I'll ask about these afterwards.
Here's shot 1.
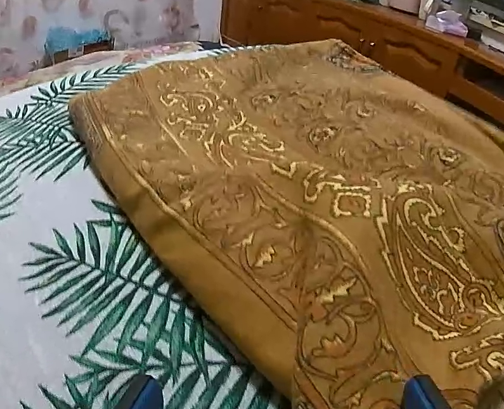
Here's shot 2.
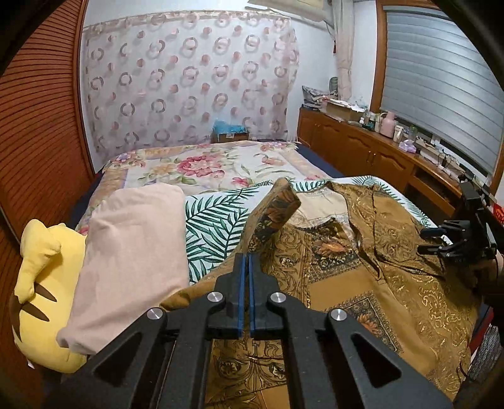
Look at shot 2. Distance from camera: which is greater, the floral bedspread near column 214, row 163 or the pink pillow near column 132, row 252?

The floral bedspread

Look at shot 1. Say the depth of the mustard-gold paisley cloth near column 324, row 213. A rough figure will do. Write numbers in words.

Fourteen centimetres

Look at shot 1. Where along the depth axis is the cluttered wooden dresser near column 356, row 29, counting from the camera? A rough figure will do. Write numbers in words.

One hundred forty-six centimetres

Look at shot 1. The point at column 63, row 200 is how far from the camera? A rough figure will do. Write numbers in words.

Twenty-one centimetres

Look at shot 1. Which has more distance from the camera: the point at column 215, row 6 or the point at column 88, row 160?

The point at column 215, row 6

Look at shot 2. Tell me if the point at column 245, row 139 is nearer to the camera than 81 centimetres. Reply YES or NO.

NO

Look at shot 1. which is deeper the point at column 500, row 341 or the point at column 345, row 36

The point at column 345, row 36

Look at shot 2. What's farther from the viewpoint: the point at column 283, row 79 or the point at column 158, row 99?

The point at column 283, row 79

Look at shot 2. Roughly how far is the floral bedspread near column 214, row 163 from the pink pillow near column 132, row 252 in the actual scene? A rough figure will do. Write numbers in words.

Ninety-five centimetres

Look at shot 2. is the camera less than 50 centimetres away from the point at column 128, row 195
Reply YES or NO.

YES

